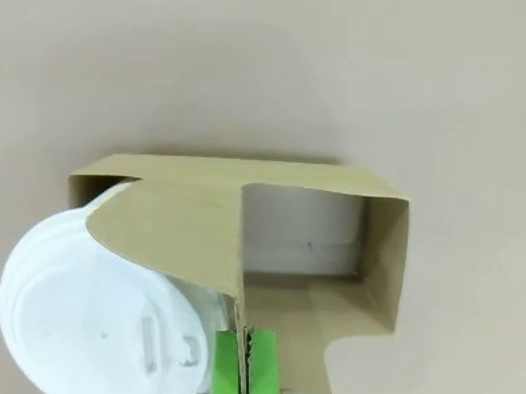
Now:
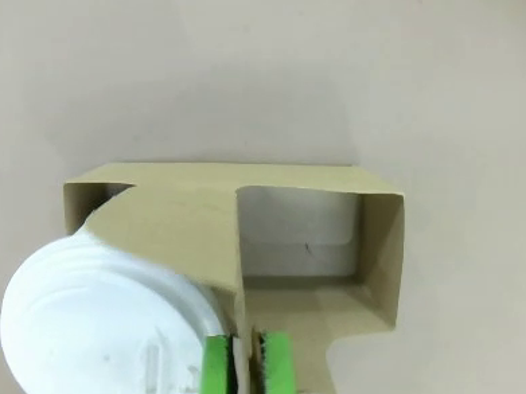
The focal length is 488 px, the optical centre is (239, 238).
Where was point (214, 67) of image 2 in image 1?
[475, 267]
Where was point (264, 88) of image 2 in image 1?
[504, 279]
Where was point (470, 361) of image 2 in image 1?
out of view
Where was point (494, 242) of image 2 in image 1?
out of view
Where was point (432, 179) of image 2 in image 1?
out of view
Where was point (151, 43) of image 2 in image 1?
[434, 250]
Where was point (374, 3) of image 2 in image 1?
out of view
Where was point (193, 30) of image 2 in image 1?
[464, 238]
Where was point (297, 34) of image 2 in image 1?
out of view
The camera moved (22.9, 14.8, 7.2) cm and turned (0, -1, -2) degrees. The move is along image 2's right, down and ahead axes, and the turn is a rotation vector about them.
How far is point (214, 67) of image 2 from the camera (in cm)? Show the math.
Match in image 1: (475, 267)
Lens distortion: too large to triangulate
Depth by eye ≈ 31.6 cm
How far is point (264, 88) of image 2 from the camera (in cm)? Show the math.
Match in image 1: (504, 279)
Lens distortion: too large to triangulate
Depth by eye ≈ 32.1 cm
